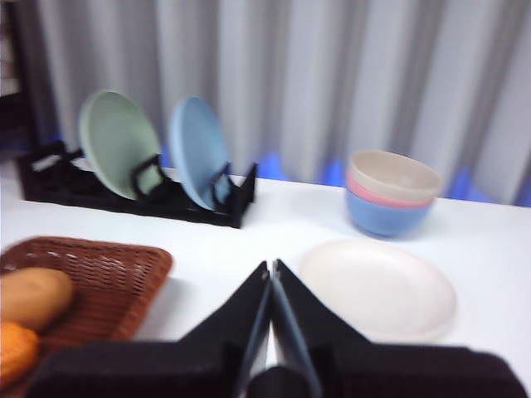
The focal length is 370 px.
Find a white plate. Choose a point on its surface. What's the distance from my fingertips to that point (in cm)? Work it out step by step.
Where the fingertips would meet: at (271, 270), depth: about 13.4 cm
White plate: at (377, 288), depth: about 50.3 cm
Forward = object depth - fingertip depth = 50.3 - 13.4 = 36.9 cm
Right of the fingertips: about 14.1 cm
Down from the fingertips: about 9.6 cm
Total distance = sqrt(forward^2 + right^2 + down^2) = sqrt(36.9^2 + 14.1^2 + 9.6^2) = 40.7 cm
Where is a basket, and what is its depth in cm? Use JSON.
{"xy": [99, 264], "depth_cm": 45.0}
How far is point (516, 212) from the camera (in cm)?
75.8
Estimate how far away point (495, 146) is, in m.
0.75
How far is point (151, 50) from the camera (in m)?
0.78
